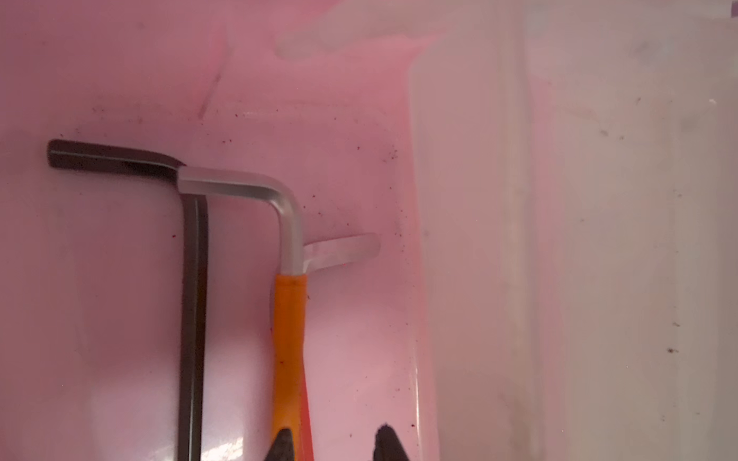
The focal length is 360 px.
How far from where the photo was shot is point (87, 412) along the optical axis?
10.6cm

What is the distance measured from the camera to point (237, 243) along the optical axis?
0.133 meters

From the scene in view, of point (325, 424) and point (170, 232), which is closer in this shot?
point (170, 232)

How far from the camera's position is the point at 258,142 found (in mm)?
136

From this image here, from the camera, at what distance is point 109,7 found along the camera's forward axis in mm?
110

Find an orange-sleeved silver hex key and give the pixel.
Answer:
[287,323]

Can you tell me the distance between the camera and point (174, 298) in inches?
4.74

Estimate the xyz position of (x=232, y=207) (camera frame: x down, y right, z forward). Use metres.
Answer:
(-0.008, -0.052, 0.131)

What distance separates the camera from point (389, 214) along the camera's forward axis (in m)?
0.173

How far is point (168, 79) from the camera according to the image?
0.119 m

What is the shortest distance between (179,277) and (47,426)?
5.9cm

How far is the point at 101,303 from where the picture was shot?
10.8 cm

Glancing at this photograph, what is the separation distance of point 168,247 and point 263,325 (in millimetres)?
46

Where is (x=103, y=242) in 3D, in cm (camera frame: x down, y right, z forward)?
(0.4, -8.8, 10.8)

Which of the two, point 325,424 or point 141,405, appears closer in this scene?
point 141,405

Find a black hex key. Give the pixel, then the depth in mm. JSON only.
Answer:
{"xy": [193, 323], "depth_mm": 120}

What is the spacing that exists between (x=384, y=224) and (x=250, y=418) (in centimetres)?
9.8

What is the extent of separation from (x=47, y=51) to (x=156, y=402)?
0.113 metres
